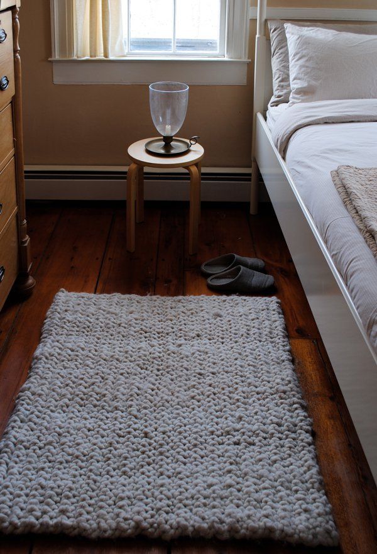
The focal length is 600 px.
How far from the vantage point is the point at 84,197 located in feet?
9.84

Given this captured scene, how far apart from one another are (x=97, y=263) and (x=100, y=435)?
3.35 ft

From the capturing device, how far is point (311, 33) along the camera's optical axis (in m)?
2.53

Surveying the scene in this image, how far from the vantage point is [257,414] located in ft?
5.35

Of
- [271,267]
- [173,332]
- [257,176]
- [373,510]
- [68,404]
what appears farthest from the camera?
[257,176]

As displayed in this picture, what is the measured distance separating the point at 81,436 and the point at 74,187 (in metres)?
1.69

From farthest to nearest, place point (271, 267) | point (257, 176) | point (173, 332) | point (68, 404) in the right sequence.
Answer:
1. point (257, 176)
2. point (271, 267)
3. point (173, 332)
4. point (68, 404)

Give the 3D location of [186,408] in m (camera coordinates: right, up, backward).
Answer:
(-0.01, -0.36, -1.67)

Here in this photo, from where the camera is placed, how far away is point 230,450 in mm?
1513

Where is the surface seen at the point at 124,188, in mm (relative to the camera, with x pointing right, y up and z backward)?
(-316, 436, -2984)

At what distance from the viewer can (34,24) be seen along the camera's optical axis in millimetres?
2703

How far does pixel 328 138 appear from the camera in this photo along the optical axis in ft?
6.72

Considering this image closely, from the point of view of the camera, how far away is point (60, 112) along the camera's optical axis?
287 centimetres

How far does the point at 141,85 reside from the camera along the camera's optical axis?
2.82 metres

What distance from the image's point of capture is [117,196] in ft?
9.86

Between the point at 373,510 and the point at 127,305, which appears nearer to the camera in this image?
the point at 373,510

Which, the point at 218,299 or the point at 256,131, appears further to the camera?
the point at 256,131

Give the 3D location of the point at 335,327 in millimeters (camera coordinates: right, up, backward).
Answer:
(360, -124, -1469)

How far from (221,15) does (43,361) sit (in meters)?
1.84

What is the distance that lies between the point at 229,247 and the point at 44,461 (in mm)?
1388

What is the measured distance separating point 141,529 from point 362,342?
625mm

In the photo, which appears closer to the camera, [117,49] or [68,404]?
[68,404]

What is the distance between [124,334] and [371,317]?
0.95 meters
